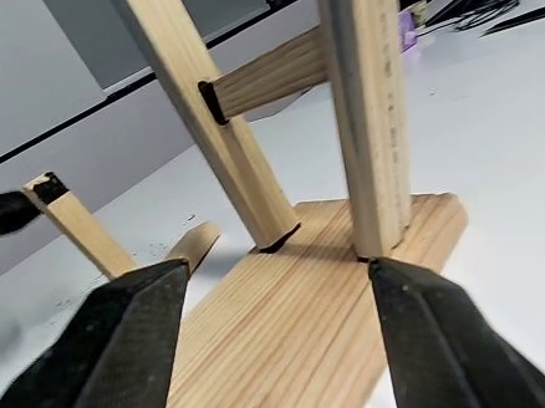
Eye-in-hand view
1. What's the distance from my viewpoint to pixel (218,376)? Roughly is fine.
186 mm
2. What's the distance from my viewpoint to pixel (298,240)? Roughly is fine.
271 mm
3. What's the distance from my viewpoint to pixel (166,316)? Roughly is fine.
85 mm
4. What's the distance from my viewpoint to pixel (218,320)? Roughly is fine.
230 mm
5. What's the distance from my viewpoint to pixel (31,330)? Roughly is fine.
418 mm
